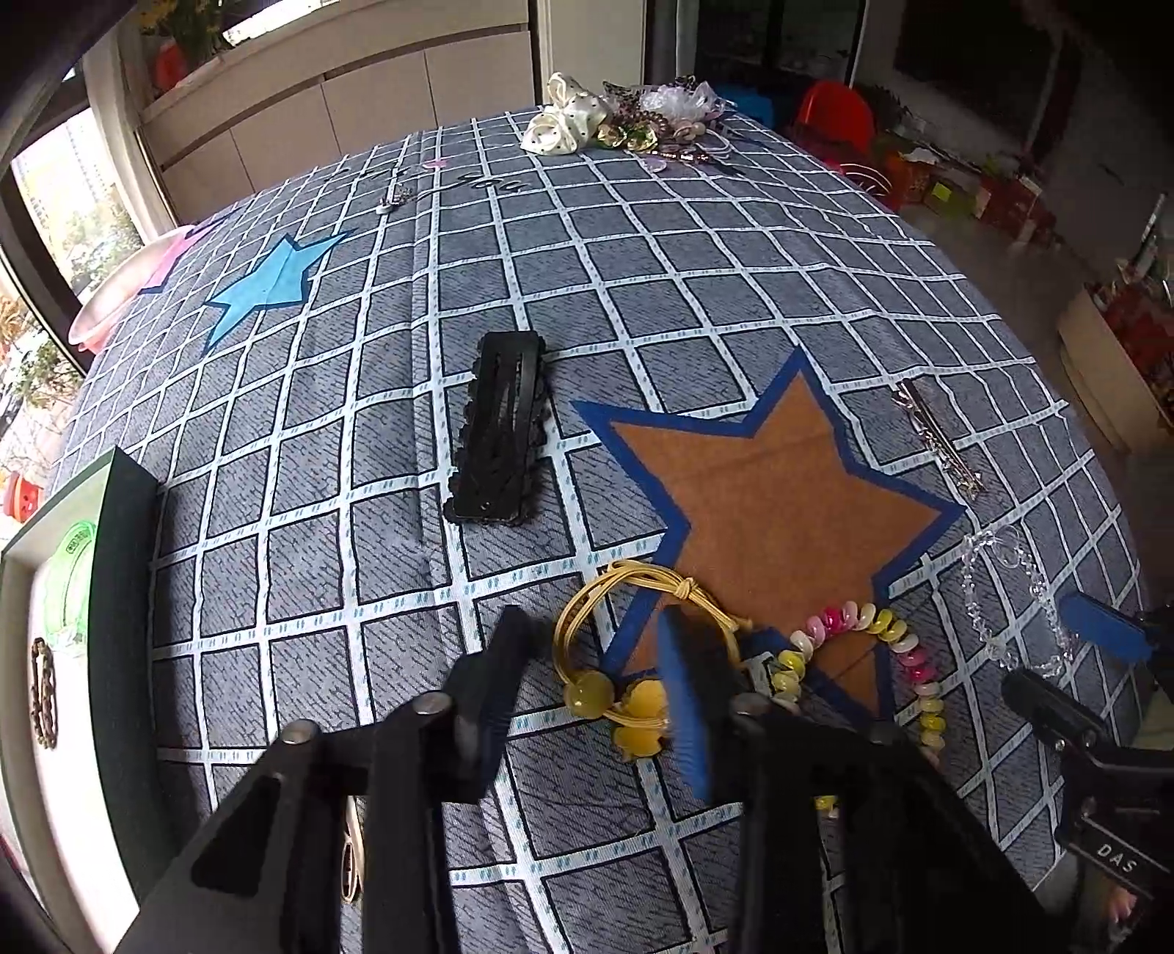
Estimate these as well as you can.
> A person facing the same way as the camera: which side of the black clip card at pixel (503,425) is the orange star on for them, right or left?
right
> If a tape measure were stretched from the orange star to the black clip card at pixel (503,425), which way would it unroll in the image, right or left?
left
